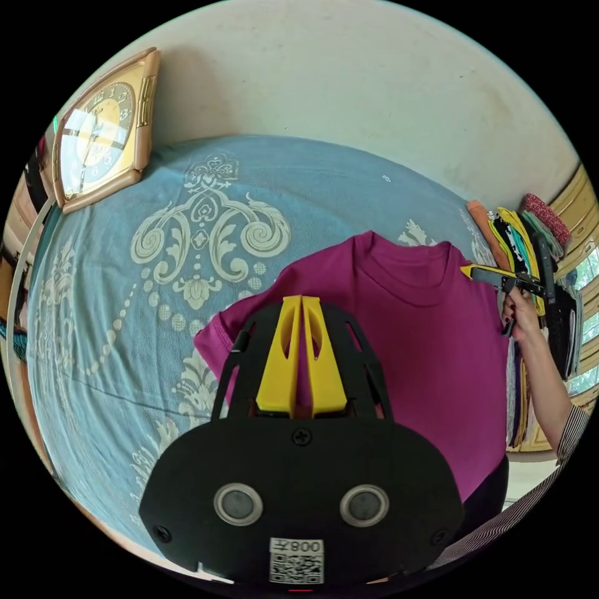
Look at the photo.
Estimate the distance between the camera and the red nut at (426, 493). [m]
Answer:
Red nut not visible
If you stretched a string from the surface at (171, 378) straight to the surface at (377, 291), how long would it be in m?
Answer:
About 0.328 meters
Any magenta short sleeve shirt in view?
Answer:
Yes
